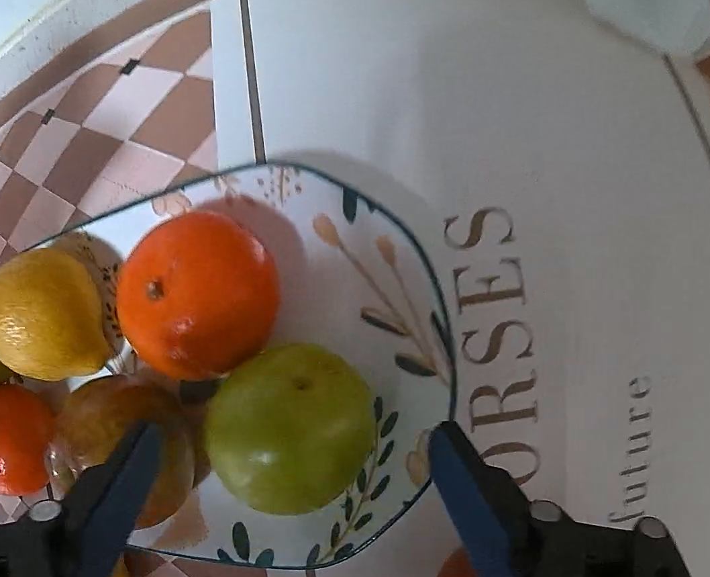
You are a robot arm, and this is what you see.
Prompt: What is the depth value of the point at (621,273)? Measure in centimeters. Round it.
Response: ~15 cm

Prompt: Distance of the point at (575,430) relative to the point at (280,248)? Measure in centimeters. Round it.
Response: ~14 cm

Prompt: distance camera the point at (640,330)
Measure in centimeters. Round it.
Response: ~14 cm

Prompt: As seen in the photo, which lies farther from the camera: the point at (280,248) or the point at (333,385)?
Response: the point at (280,248)

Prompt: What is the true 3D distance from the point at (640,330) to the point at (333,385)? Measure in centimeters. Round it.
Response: ~13 cm

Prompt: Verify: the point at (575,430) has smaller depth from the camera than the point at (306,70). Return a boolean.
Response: true

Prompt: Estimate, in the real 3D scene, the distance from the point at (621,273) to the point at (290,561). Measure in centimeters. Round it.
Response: ~17 cm

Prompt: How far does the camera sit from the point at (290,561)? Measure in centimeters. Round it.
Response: ~13 cm

